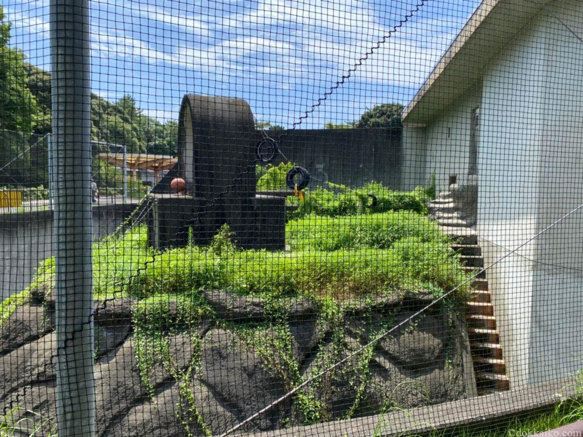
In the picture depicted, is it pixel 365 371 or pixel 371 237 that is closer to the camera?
pixel 365 371

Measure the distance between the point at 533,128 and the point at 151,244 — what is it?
3798mm

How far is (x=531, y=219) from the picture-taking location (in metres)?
4.30

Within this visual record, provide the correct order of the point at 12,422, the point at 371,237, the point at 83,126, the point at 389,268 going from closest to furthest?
the point at 83,126 < the point at 12,422 < the point at 389,268 < the point at 371,237

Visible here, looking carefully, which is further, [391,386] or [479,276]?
[479,276]

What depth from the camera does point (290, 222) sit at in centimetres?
563

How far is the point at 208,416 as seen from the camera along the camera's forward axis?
2986 mm

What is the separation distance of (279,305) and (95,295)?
1.30 metres

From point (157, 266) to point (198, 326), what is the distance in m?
0.63

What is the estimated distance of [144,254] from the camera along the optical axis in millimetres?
3857

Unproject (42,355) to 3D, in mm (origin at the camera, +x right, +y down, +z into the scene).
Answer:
(-1632, 897, 3076)

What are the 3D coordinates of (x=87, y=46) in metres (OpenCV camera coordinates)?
(-0.67, -0.56, 1.54)

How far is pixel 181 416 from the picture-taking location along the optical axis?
295 centimetres

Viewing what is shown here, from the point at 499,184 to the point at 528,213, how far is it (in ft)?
2.47

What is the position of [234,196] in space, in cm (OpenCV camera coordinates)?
(-55, -21, 455)

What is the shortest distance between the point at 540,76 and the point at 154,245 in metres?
3.81

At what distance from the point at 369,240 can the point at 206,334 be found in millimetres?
2067

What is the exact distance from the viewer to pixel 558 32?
415 cm

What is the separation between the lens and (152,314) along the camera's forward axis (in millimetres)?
3221

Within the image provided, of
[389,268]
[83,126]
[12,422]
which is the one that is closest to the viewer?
[83,126]

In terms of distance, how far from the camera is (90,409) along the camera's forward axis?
1.59 metres

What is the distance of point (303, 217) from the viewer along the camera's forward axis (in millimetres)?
6086

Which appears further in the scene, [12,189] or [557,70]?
[12,189]
